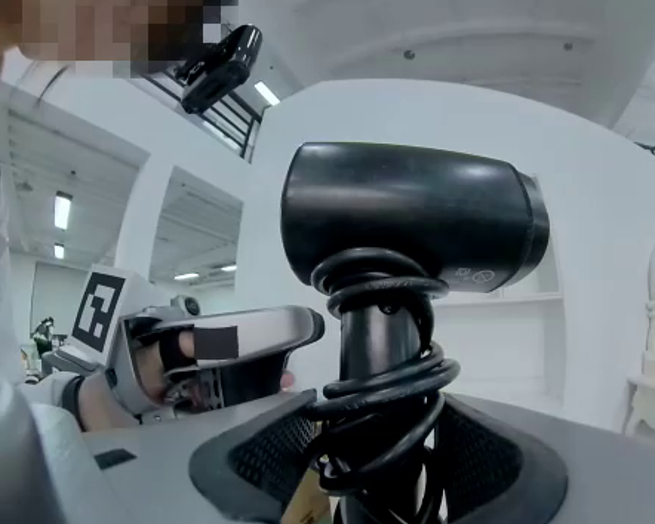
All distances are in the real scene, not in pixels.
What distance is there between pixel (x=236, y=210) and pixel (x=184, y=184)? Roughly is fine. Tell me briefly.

roughly 63 cm

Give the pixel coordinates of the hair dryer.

(x=412, y=216)

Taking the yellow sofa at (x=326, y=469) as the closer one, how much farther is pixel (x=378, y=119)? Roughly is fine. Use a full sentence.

I'd need a view that shows the yellow sofa, and this one doesn't.

